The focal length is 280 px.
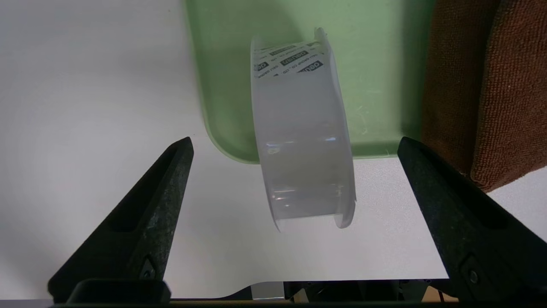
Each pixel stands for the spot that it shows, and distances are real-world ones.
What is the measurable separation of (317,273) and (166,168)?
0.23 metres

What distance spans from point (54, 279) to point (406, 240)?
26.5 cm

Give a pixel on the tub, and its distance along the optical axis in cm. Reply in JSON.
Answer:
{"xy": [301, 137], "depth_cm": 11.2}

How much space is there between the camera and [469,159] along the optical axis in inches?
6.32

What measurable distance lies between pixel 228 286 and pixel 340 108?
0.829ft

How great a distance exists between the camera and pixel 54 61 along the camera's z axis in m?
0.21

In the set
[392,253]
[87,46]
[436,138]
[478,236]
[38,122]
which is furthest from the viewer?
[392,253]

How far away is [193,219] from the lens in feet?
0.85

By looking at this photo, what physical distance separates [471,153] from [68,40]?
0.28 meters

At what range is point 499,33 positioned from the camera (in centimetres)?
13.1

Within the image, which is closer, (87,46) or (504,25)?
(504,25)

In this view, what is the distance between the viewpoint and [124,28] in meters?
0.20

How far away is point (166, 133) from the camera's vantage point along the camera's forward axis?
22.5 cm

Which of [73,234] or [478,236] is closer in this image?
[478,236]

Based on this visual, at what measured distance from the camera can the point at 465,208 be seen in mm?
80

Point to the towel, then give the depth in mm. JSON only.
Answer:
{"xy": [483, 86], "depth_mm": 142}

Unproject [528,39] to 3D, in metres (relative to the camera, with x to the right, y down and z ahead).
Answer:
(0.122, -0.053, 0.130)

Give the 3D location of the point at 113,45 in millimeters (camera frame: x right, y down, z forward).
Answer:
(-115, -78, 200)

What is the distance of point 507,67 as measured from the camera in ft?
0.44
